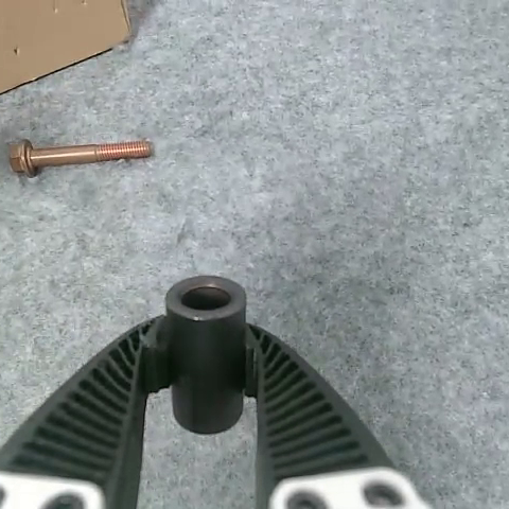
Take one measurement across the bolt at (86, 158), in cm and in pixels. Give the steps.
Actual size ≈ 6.5 cm
Endpoints: (10, 158), (134, 158)
Size in pixels = 134 − 10 = 124 px
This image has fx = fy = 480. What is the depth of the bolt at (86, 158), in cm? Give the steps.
Distance = focal length × actual size / size in pixels = 480 × 6.5 / 124 = 25.2 cm
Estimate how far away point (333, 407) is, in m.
0.095
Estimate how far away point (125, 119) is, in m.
0.287
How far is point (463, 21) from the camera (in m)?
0.311
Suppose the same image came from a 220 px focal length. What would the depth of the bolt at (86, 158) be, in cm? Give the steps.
Distance = focal length × actual size / size in pixels = 220 × 6.5 / 124 = 11.5 cm
